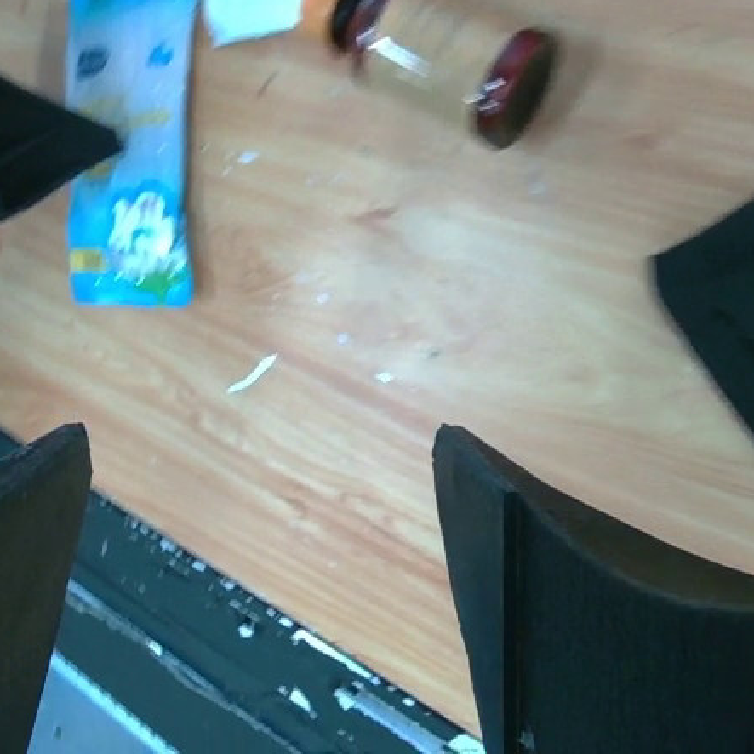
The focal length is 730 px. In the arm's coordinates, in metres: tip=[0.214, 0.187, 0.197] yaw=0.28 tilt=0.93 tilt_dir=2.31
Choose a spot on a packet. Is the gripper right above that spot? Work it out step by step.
Packet: pixel (133, 5)
Spot straight below the gripper: (498, 366)
Error right in the image ≈ -0.190 m
Error up in the image ≈ 0.178 m
Image right, in the arm's axes = (cos(yaw), sin(yaw)) = (cos(0.28), sin(0.28)) = (0.961, 0.276)
Image up, in the arm's axes = (-sin(yaw), cos(yaw)) = (-0.276, 0.961)
Move = error right × image right + error up × image up = -0.190 × (0.961, 0.276) + 0.178 × (-0.276, 0.961) = (-0.232, 0.119) m
Goal = tip + move = (0.214, 0.187) + (-0.232, 0.119) = (-0.018, 0.306) m
Distance to move = √((-0.232)² + 0.119²) = 0.261 m
Lined up (within 0.02 m)? 0.261 ≥ 0.02, so no
